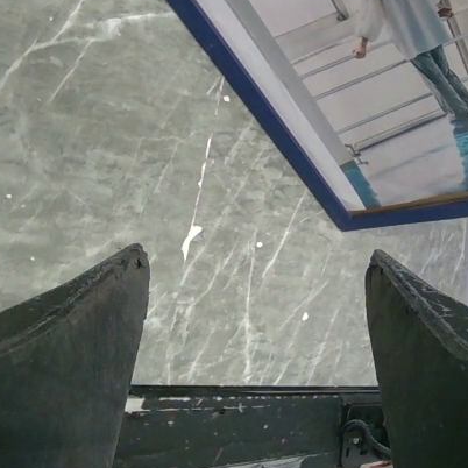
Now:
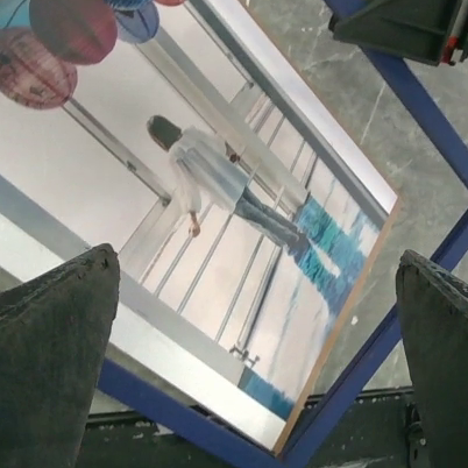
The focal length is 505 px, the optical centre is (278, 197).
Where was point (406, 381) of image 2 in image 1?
[345, 381]
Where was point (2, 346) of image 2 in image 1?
on the gripper
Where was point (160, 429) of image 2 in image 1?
hidden
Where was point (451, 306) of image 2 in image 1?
on the gripper
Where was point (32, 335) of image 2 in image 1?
on the gripper
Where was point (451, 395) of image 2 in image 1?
on the gripper
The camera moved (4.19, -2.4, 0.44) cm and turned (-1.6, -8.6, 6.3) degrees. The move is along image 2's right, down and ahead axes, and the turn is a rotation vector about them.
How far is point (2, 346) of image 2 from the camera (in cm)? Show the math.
Same point in image 1: it moves with the camera, so can't triangulate
Depth by eye ≈ 8.5 cm
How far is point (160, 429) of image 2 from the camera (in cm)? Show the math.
Same point in image 1: hidden, so can't triangulate
Depth by eye ≈ 38.6 cm
